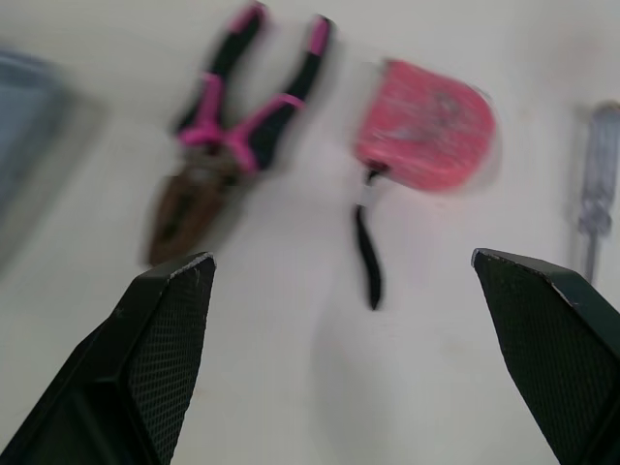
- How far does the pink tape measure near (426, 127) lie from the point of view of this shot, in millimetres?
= 171
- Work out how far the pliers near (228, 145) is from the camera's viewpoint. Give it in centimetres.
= 16.6
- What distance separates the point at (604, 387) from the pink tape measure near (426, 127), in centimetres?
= 13.4
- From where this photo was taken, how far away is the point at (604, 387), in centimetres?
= 5.9
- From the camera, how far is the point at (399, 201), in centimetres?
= 17.3
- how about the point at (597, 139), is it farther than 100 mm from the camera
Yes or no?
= yes
